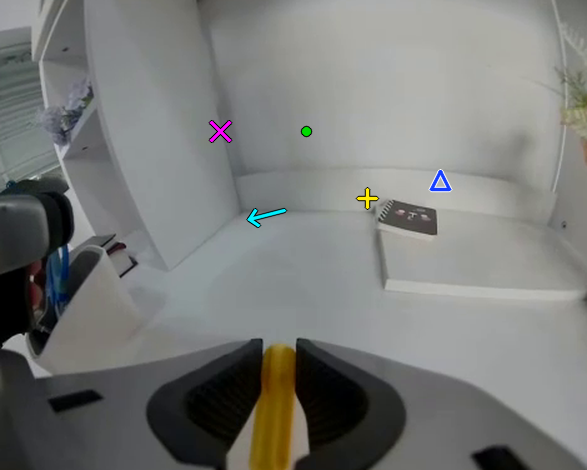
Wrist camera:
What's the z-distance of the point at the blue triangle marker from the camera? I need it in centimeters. 28.1 centimeters.
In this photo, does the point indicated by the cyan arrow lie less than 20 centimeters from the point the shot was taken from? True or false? False.
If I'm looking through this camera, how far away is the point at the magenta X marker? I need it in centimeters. 34.6 centimeters.
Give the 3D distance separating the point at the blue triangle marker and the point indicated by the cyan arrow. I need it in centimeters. 36.5 centimeters.
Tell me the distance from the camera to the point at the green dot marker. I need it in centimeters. 32.8 centimeters.
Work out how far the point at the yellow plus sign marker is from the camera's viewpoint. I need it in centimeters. 33.6 centimeters.
